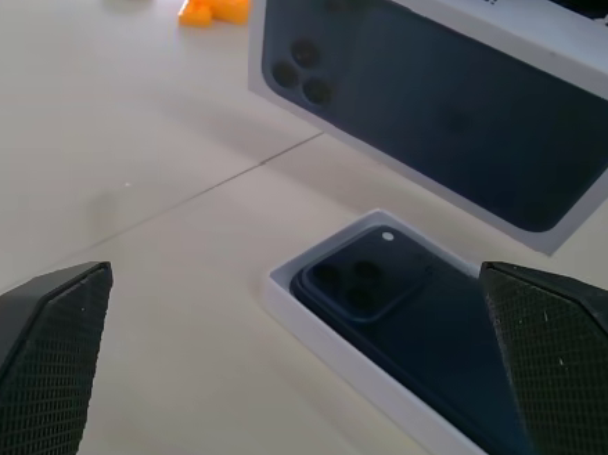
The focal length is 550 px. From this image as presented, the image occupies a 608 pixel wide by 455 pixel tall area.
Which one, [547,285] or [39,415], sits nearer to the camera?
[39,415]

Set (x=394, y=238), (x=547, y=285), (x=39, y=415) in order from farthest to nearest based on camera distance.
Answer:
(x=394, y=238) → (x=547, y=285) → (x=39, y=415)

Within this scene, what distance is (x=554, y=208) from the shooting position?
0.23 m

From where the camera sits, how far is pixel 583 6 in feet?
0.69

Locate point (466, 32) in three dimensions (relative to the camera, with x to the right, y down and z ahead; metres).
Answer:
(0.059, -0.072, 0.206)

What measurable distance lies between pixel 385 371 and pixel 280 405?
46mm

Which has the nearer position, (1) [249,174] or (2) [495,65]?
(2) [495,65]

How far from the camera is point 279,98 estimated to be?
28.2 centimetres

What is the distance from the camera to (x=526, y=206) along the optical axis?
0.24 m

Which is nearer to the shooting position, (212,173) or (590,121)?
(590,121)

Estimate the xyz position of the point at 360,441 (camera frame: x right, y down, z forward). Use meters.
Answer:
(0.023, 0.088, 0.223)

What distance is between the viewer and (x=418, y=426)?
0.23 metres

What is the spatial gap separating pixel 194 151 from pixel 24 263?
139 millimetres

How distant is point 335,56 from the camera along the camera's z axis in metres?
0.24

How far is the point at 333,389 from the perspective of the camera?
0.24 meters

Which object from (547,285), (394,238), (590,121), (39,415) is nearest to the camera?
(39,415)

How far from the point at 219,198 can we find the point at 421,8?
0.17m

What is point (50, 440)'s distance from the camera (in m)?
0.07

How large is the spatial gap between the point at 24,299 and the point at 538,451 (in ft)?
0.26

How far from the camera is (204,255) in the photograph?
288 mm

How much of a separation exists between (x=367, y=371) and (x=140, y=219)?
0.15m

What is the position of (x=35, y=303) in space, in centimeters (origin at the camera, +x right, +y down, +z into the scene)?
(-3.7, 1.1, 7.1)

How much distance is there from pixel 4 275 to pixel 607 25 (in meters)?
0.28
